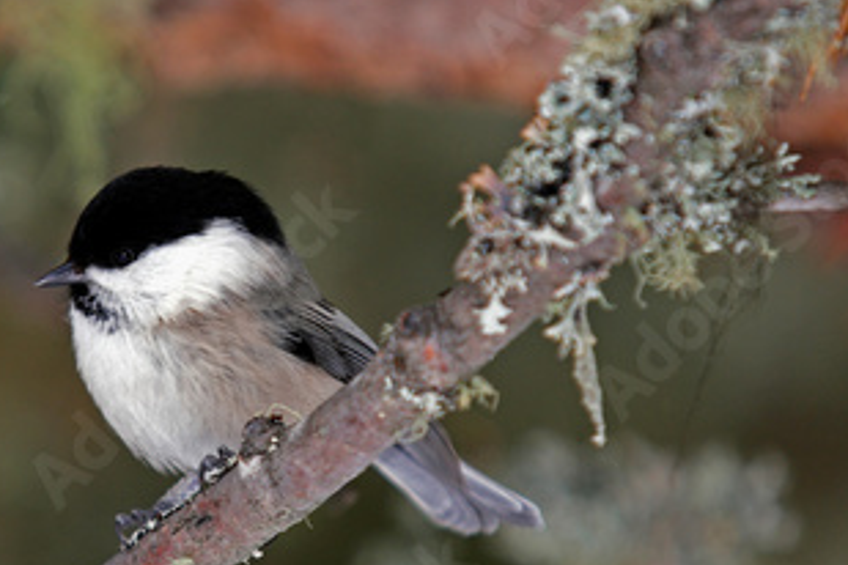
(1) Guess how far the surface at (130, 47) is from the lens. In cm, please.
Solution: 40.2
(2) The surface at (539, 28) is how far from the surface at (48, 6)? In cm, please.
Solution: 9.6
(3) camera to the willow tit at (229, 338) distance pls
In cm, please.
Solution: 36.7
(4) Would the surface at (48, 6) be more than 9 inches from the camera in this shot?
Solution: Yes
